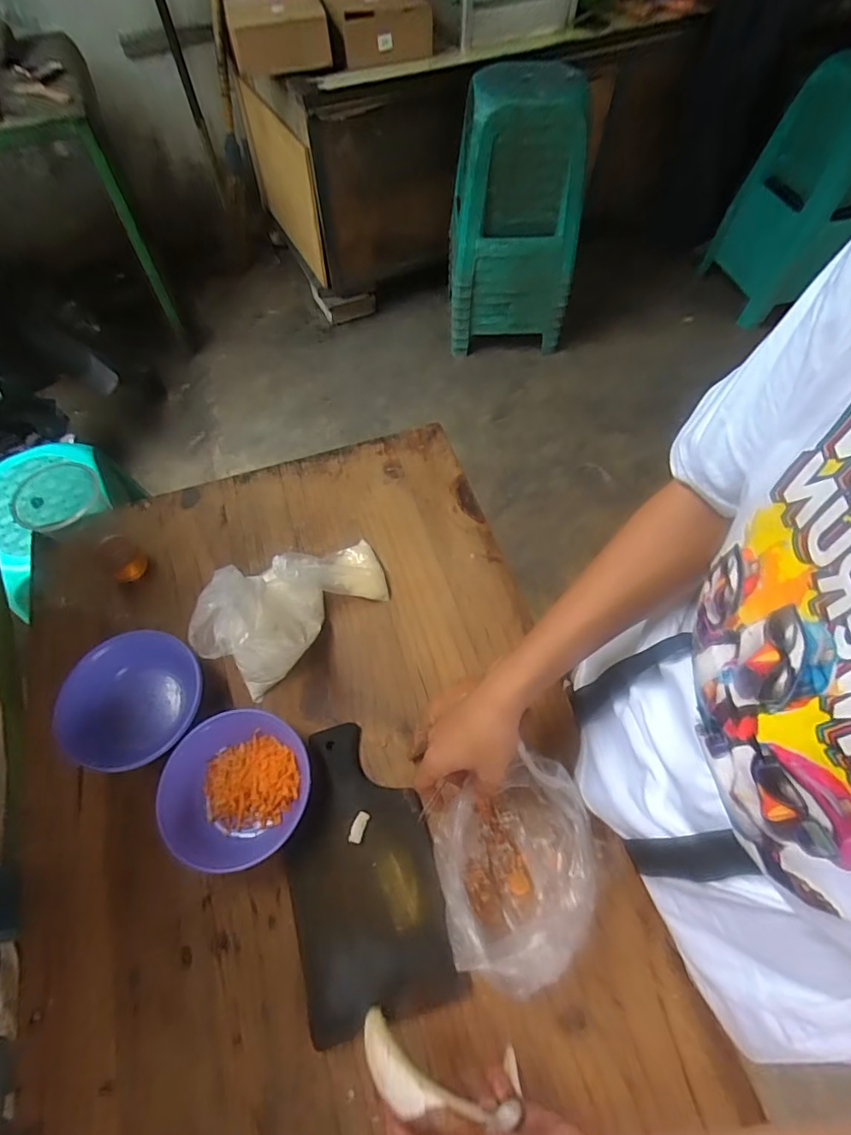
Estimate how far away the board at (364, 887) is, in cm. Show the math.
Edge pixels: (317, 732), (391, 1020)
Real size ~ 29.0 cm
Apparent size = sqrt((391 - 317)**2 + (1020 - 732)**2) = 297 px
Focal length ~ 530 px
Distance = focal length * real size / apparent size = 530 * 29.0 / 297 = 51.8 cm
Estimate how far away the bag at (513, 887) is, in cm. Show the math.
Edge pixels: (519, 745), (561, 977)
Real size ~ 22.0 cm
Apparent size = sqrt((561 - 519)**2 + (977 - 745)**2) = 236 px
Distance = focal length * real size / apparent size = 530 * 22.0 / 236 = 49.4 cm
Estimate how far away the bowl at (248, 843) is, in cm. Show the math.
Edge pixels: (232, 709), (232, 873)
Real size ~ 16.7 cm
Apparent size = 873 - 709 = 164 px
Distance = focal length * real size / apparent size = 530 * 16.7 / 164 = 54.0 cm
